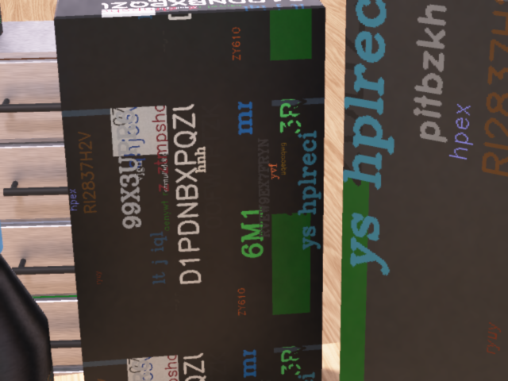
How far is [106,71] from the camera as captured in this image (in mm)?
398

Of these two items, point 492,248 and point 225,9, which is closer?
point 492,248

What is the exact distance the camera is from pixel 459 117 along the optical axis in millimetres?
314

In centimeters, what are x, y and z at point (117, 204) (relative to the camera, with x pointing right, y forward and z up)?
(-5.1, 41.8, -0.5)

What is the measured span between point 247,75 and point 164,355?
119 mm

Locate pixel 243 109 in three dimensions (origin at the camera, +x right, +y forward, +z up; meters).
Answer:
(-0.004, 0.410, 0.030)

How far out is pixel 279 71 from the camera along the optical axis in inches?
15.99

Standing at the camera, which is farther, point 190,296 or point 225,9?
point 190,296

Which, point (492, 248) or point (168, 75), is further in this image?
point (168, 75)

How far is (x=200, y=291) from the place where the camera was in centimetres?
43.6

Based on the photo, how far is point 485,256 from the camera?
1.063ft

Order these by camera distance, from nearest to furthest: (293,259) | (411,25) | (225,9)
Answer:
(411,25), (225,9), (293,259)

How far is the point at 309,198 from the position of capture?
0.427 m

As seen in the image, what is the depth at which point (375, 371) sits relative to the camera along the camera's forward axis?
14.17 inches

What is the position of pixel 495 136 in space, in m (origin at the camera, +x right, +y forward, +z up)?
(0.067, 0.310, 0.015)

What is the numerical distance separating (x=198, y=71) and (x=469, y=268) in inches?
5.10

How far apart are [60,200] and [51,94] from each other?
0.488ft

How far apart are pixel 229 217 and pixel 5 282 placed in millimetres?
117

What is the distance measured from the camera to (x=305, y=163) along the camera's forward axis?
0.421 m

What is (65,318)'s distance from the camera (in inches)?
61.72

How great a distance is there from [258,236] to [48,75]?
1050 millimetres

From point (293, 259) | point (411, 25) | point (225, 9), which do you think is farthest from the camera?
point (293, 259)
